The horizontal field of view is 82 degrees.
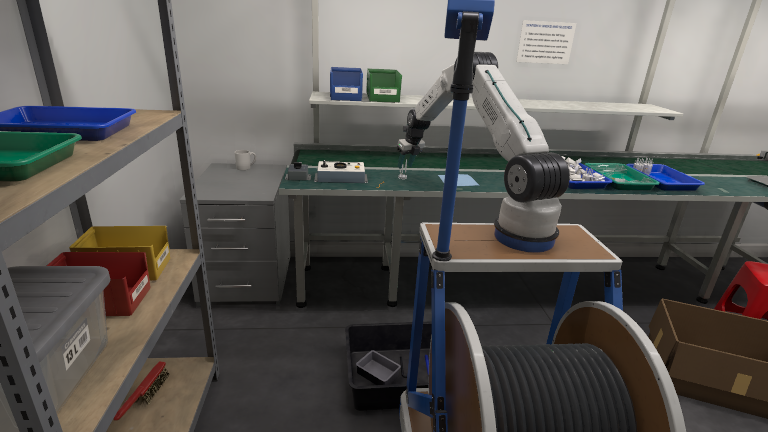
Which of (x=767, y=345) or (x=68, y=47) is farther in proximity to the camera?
(x=767, y=345)

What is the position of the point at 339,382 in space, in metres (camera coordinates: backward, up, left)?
(-1.858, -0.695, 0.186)

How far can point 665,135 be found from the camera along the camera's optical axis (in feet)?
8.853

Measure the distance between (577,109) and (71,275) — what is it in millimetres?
2131

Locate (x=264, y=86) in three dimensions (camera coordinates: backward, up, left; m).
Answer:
(-2.381, 0.693, 0.639)

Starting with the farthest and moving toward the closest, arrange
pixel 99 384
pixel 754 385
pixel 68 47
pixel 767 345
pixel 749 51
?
pixel 749 51
pixel 767 345
pixel 754 385
pixel 68 47
pixel 99 384

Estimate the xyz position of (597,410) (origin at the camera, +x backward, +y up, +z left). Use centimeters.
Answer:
(-103.1, -45.1, -49.5)

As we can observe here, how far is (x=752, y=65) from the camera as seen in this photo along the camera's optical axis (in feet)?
8.423

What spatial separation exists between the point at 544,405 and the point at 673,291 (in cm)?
211.0

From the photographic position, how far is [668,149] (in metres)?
2.738

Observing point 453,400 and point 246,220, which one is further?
point 246,220

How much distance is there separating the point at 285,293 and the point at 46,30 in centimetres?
153.8

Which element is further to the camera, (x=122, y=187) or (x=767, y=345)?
(x=767, y=345)

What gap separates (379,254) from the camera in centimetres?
284.7

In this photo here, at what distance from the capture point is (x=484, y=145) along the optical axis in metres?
2.624

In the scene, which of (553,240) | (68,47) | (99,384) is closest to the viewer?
(99,384)

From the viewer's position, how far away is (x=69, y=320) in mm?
926

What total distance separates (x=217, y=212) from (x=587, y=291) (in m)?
2.084

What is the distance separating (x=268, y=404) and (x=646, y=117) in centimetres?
256.8

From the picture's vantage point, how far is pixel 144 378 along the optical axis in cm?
161.8

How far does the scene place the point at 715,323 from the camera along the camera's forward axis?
204.5 centimetres

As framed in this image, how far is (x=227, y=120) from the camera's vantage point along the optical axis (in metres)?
2.437

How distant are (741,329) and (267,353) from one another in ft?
7.032
